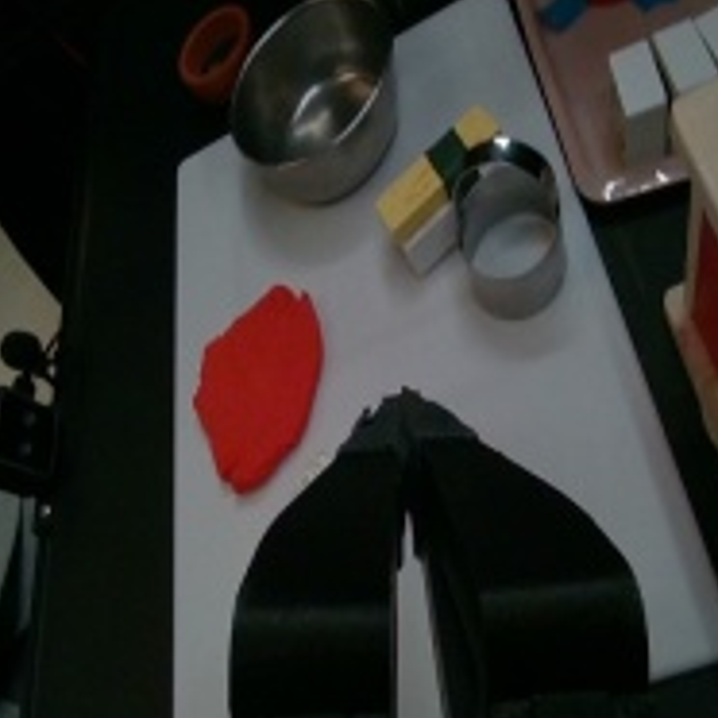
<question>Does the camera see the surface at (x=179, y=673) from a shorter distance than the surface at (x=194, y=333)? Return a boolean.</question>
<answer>true</answer>
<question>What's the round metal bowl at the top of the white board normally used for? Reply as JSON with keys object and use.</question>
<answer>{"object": "metal bowl", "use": "holding or mixing food"}</answer>
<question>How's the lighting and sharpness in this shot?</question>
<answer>Dim and a bit blurry</answer>
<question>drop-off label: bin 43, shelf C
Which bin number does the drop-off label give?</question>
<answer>Bin 43</answer>
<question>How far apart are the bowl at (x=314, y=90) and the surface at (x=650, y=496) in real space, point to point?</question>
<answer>around 30.6 cm</answer>
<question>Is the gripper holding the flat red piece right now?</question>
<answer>No, the red piece is lying on the white board beside the gripper.</answer>
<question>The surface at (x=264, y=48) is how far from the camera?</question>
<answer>around 42.6 cm</answer>
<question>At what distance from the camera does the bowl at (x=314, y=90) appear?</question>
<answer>around 44.2 cm</answer>
